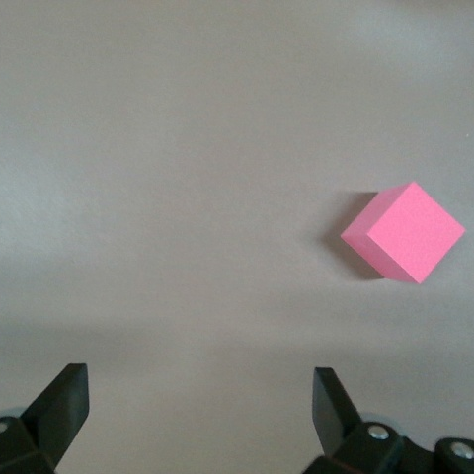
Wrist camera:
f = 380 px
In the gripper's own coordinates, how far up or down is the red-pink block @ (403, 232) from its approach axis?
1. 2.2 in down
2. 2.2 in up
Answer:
2
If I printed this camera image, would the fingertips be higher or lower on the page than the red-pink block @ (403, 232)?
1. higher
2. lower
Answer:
2
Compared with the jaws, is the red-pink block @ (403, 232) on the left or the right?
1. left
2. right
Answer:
2
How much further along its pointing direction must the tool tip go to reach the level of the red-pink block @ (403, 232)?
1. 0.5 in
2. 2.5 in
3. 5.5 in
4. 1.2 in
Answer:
3
